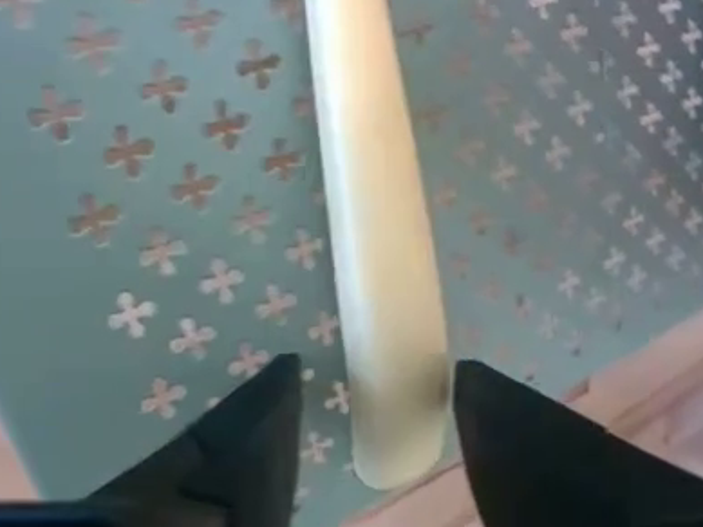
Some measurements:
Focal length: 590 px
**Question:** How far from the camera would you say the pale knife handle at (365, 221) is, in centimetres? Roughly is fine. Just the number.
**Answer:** 10

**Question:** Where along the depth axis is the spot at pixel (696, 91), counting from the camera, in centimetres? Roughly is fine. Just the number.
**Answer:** 14

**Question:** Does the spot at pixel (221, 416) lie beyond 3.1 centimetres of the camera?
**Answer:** Yes

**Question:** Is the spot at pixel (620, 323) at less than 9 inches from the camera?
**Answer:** Yes

